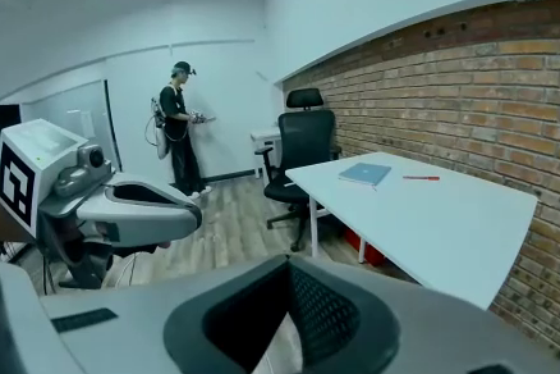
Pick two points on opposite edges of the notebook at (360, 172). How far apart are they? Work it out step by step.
Physical size ≈ 15.6 cm
Opposite edges: (345, 171), (384, 176)
Size in pixels = √((384 − 345)² + (176 − 171)²) = 39 px
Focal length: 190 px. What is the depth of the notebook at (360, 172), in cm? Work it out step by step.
Depth = focal length × physical size ÷ size in pixels = 190 × 15.6 ÷ 39 = 76.0 cm
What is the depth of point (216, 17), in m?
2.399
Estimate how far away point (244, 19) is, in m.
2.557
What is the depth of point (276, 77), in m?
2.595
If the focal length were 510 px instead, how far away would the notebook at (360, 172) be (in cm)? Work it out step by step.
Depth = focal length × physical size ÷ size in pixels = 510 × 15.6 ÷ 39 = 204.0 cm
